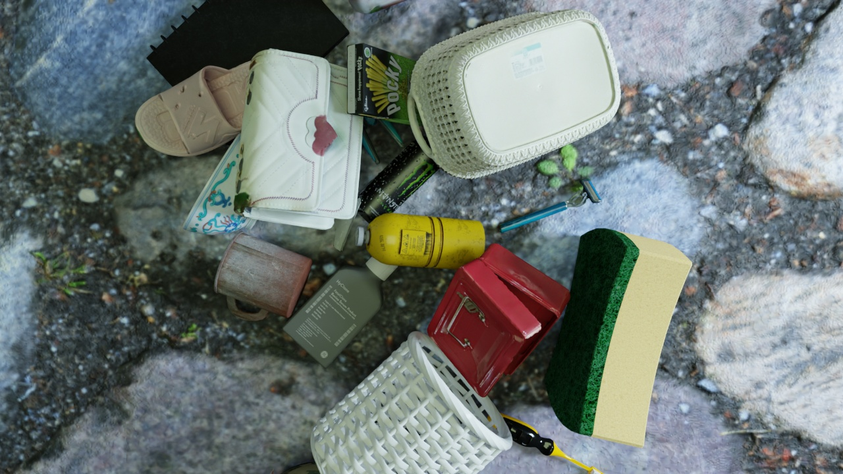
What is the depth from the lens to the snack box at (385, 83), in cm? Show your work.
Edge pixels: (381, 49), (381, 119)
Real span across the view ≈ 9.0 cm
Apparent span = 119 - 49 = 70 px
Focal length ≈ 600 px
Depth = focal length * real span / apparent span = 600 * 9.0 / 70 = 77.1 cm
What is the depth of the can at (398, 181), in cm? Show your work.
Edge pixels: (361, 216), (425, 154)
Real span across the view ≈ 12.1 cm
Apparent span = sqrt((425 - 361)^2 + (216 - 154)^2) = 89 px
Depth = focal length * real span / apparent span = 600 * 12.1 / 89 = 81.6 cm
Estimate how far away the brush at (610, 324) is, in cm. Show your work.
Edge pixels: (639, 237), (589, 436)
Real span across the view ≈ 26.1 cm
Apparent span = sqrt((639 - 589)^2 + (436 - 237)^2) = 205 px
Depth = focal length * real span / apparent span = 600 * 26.1 / 205 = 76.4 cm
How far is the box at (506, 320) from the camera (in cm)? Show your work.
Edge pixels: (556, 281), (471, 386)
Real span across the view ≈ 17.5 cm
Apparent span = sqrt((556 - 471)^2 + (386 - 281)^2) = 135 px
Depth = focal length * real span / apparent span = 600 * 17.5 / 135 = 77.8 cm
